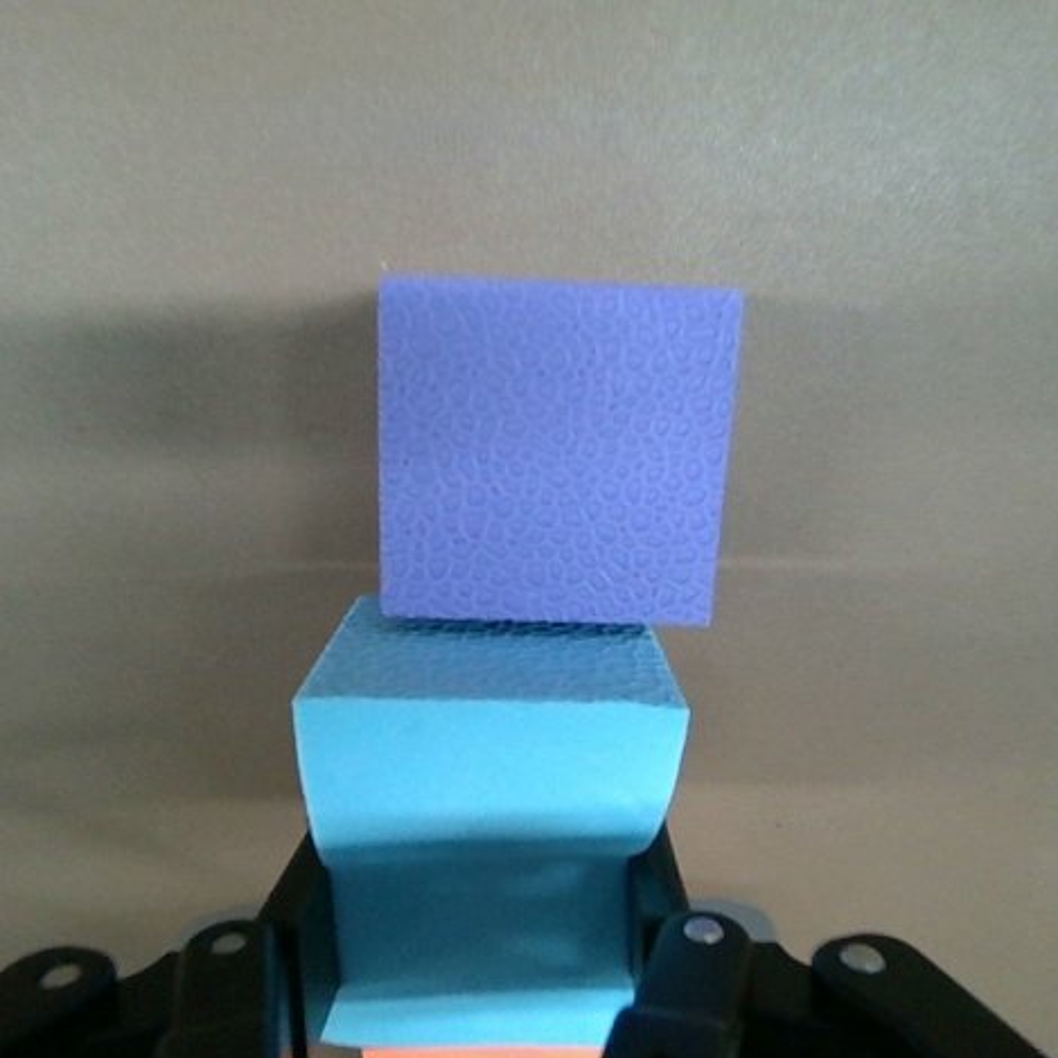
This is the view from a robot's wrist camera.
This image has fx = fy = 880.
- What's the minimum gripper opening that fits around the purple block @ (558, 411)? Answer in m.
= 0.06
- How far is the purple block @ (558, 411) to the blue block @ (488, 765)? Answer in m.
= 0.06
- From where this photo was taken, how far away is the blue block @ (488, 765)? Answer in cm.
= 13
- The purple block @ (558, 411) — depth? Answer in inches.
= 5
